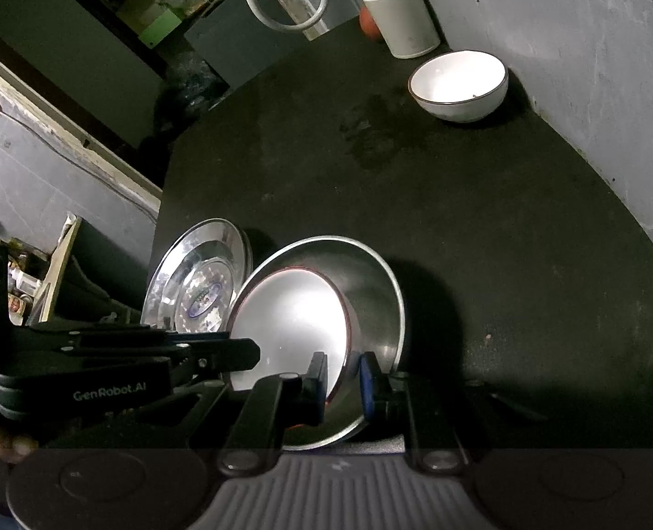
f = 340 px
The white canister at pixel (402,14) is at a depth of 11.8 inches.
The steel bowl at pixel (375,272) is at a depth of 6.9 inches.
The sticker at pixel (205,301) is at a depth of 12.4 inches.
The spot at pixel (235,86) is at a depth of 45.1 inches.
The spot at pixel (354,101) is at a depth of 14.2 inches.
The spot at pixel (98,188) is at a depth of 35.3 inches.
